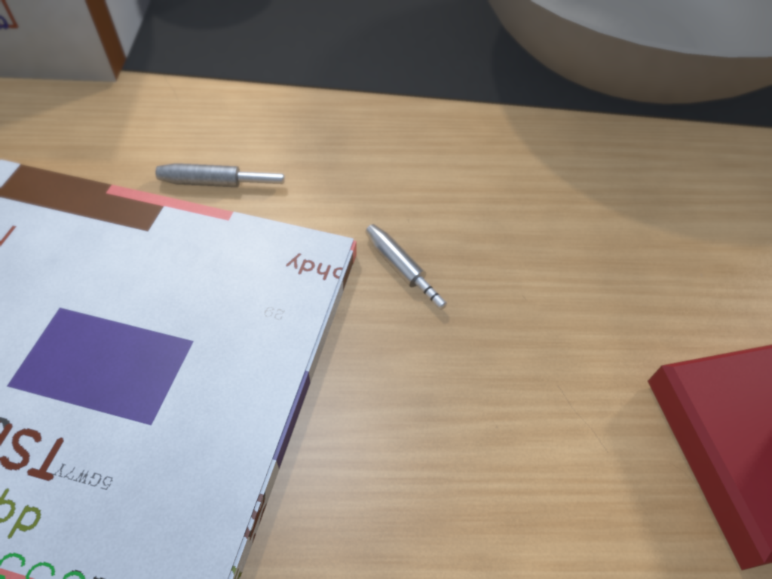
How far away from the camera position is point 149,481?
16.2 cm

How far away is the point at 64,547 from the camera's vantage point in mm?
152

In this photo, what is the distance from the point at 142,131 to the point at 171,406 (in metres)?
0.132

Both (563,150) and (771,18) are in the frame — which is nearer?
(563,150)

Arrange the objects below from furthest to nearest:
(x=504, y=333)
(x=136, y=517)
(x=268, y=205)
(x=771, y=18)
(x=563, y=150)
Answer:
(x=771, y=18) → (x=563, y=150) → (x=268, y=205) → (x=504, y=333) → (x=136, y=517)

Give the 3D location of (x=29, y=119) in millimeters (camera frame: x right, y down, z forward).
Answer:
(-149, -71, 253)

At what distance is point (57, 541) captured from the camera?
153 millimetres

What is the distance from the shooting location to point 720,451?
16.6 centimetres

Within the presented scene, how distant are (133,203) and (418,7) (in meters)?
0.181

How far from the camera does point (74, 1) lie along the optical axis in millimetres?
235

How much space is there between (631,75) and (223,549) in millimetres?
209

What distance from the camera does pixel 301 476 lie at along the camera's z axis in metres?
0.173

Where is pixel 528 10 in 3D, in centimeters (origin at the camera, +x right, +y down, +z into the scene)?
(5.3, -10.4, 22.6)

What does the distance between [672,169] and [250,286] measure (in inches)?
6.99

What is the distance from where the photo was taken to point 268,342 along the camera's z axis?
0.187 meters

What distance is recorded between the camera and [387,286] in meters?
0.212

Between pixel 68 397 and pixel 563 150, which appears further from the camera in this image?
pixel 563 150

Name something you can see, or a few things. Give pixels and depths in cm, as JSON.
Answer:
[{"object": "plug", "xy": [402, 263], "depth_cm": 20.9}]
